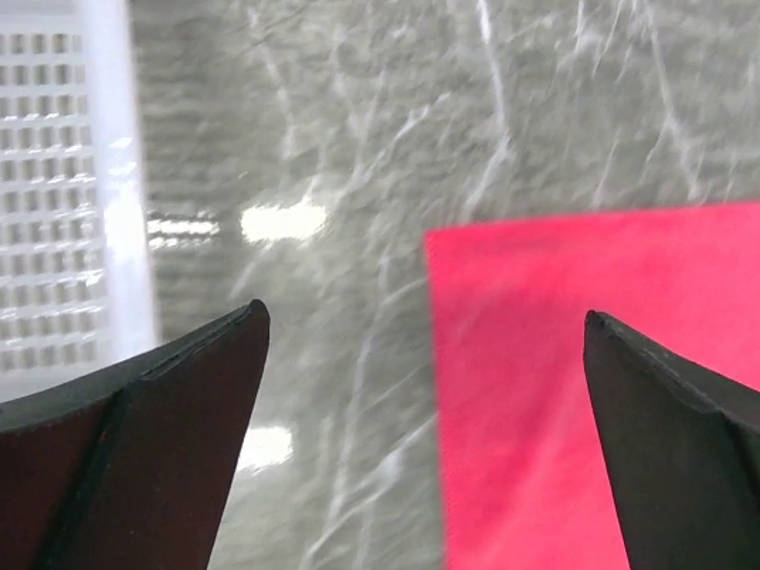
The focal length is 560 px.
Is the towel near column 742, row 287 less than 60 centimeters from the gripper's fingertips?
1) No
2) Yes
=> 2
